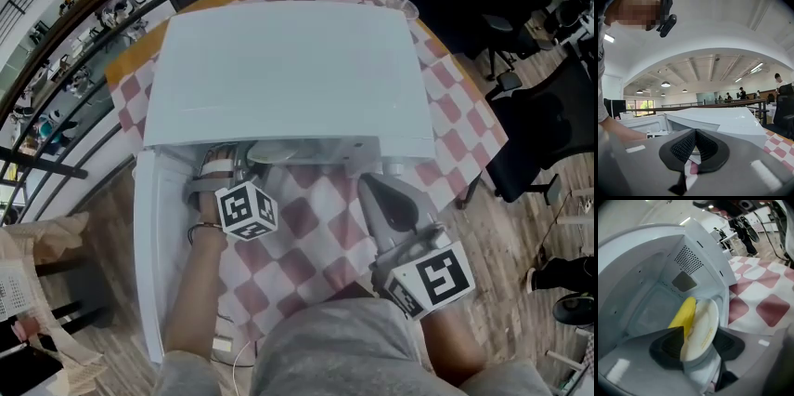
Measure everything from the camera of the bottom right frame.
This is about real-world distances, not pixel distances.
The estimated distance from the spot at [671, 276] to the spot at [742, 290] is two hundred fifty-seven millimetres.
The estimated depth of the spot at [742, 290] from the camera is one hundred sixty-six millimetres.
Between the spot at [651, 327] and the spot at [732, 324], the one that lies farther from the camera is the spot at [651, 327].
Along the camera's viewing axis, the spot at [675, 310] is three hundred one millimetres out.
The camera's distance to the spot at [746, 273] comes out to one hundred eighty-nine millimetres.
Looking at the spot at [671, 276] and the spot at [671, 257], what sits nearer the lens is the spot at [671, 257].
